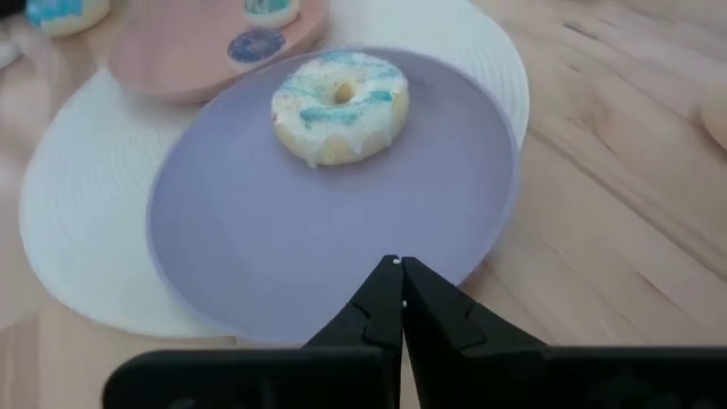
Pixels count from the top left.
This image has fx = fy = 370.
Width of the white donut at [347, 81] greater than 1 inch? Reply YES or NO.
YES
I need to know which is nearer the camera, the blue donut at [258, 43] or the purple plate at [274, 231].
the purple plate
